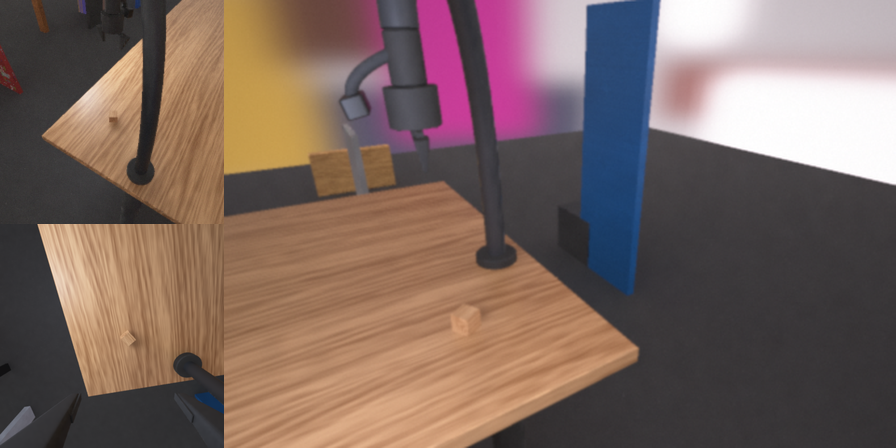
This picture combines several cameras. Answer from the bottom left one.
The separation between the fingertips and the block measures 27 centimeters.
